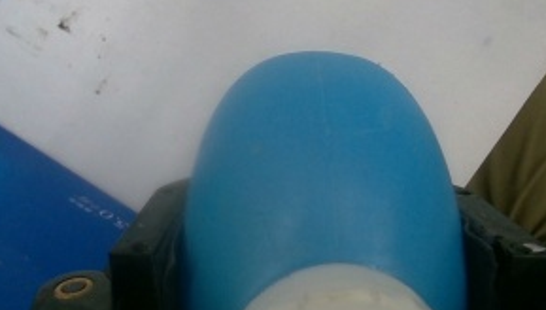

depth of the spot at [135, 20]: 24.7 cm
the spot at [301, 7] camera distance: 24.4 cm
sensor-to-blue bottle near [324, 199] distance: 7.6 cm
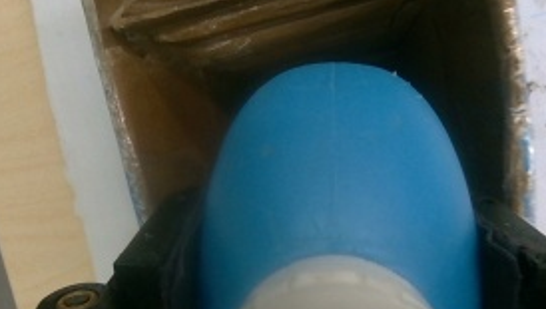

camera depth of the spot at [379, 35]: 19.9 cm
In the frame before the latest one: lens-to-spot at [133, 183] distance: 25.7 cm
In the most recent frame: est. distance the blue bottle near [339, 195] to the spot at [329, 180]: 0.3 cm
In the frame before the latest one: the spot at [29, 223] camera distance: 18.1 cm
